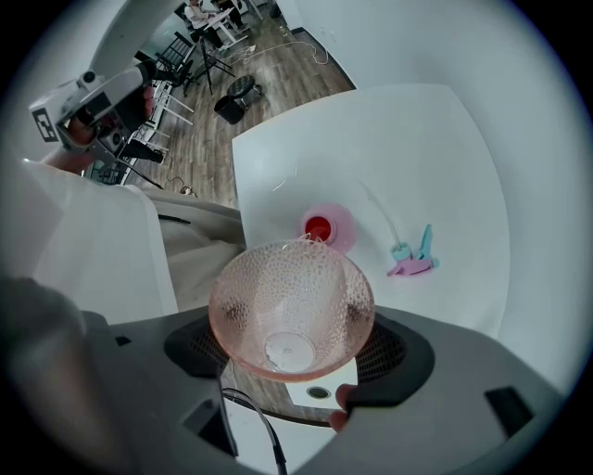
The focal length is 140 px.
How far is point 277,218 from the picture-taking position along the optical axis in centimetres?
28.6

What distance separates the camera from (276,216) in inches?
11.29

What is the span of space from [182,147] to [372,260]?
2.831 m

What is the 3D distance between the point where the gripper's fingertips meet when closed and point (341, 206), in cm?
19.3

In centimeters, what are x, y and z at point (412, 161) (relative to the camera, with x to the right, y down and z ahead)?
(21.9, -13.6, 19.7)

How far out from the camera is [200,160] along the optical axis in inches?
59.52

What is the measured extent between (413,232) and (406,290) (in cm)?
10.6

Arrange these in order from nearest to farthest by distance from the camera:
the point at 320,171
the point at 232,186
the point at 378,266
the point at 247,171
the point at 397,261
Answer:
the point at 397,261, the point at 378,266, the point at 320,171, the point at 247,171, the point at 232,186

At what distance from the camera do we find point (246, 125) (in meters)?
1.272

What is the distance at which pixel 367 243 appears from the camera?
0.230 m

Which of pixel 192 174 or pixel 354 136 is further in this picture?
pixel 192 174

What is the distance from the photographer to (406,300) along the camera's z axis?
0.673 ft

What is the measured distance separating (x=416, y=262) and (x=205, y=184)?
191.6 centimetres

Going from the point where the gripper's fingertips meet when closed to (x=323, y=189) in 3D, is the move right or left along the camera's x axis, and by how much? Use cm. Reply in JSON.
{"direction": "right", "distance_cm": 6.3}

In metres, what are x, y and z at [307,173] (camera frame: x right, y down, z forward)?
(0.026, -0.121, 0.264)

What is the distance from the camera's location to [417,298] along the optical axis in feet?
0.649

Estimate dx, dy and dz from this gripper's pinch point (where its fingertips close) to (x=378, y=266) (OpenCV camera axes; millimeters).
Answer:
(156, 2, 117)

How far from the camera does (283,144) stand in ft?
0.914

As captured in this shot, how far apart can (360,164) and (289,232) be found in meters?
0.188

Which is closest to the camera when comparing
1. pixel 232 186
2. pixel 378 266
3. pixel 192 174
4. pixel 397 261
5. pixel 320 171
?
pixel 397 261

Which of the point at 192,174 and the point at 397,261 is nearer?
the point at 397,261

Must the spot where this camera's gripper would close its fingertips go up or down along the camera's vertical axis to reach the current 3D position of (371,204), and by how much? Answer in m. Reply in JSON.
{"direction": "up", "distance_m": 0.108}

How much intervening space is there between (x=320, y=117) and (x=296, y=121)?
53mm

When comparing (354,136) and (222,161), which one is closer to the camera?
(354,136)

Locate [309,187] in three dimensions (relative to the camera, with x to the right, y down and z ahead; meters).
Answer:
(0.031, -0.092, 0.263)

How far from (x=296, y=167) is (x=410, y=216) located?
23.4cm

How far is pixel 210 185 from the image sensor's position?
56.57 inches
